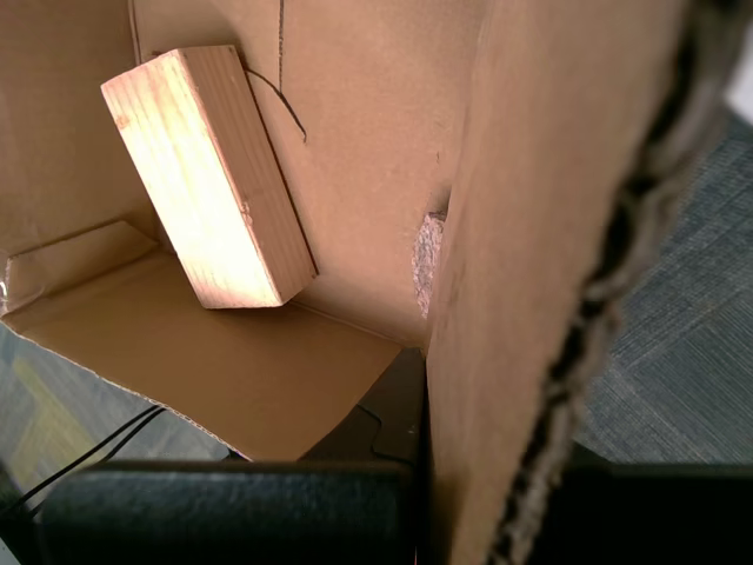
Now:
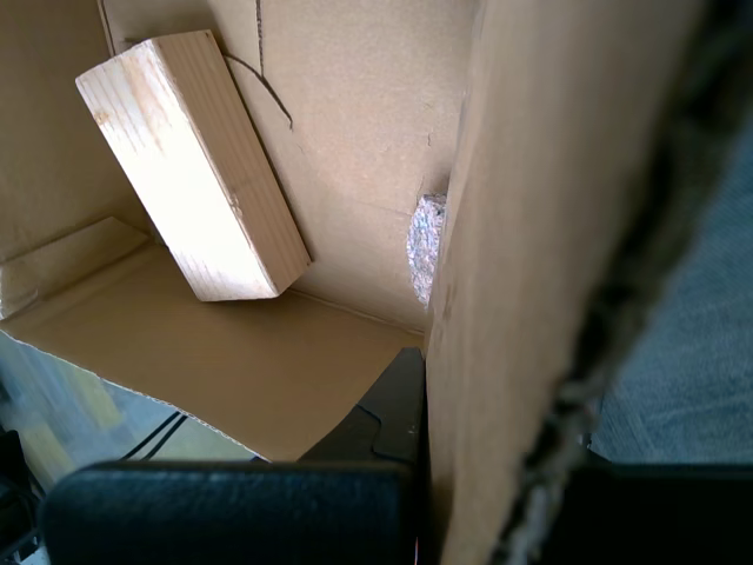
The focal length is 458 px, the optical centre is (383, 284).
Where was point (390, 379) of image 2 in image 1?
on the gripper
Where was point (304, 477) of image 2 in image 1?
on the gripper
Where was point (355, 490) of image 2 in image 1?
on the gripper
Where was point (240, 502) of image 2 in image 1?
on the gripper
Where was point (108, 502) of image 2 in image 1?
on the gripper
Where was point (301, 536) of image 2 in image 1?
on the gripper
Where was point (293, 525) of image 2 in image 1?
on the gripper
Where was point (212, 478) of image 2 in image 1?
on the gripper
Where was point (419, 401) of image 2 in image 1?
on the gripper
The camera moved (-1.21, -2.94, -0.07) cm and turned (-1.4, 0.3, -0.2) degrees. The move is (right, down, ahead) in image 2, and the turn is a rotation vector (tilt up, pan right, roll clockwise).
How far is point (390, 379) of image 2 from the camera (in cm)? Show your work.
In image 1: it moves with the camera, so can't triangulate
Estimated depth ≈ 8.5 cm
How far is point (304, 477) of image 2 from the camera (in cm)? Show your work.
In image 1: it moves with the camera, so can't triangulate
Estimated depth ≈ 3.4 cm
